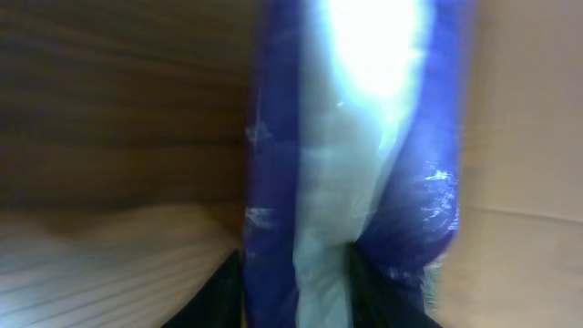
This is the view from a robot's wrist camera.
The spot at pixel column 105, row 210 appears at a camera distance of 115 millimeters.
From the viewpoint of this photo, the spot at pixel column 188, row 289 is 142 millimeters away.
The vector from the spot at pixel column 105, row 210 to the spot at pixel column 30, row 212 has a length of 22 millimeters.
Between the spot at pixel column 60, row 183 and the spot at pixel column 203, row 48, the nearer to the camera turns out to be the spot at pixel column 60, row 183.
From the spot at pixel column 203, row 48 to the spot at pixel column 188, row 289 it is 115 millimeters.
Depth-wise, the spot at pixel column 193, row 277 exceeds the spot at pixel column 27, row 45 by 47 millimeters.
